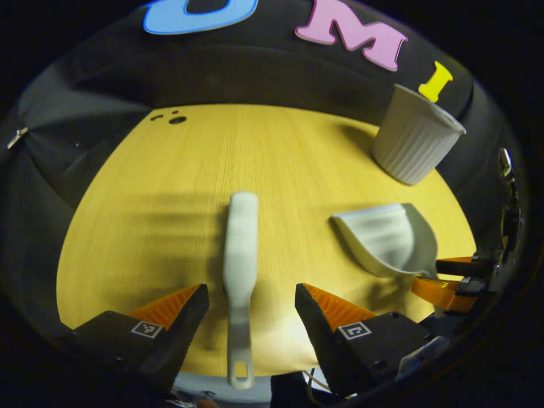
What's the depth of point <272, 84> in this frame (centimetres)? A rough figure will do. 46 cm
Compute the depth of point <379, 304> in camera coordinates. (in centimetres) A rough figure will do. 21 cm
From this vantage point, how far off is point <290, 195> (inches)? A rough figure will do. 12 in
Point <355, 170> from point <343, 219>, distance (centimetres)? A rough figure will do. 18 cm
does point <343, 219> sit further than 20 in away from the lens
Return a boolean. False
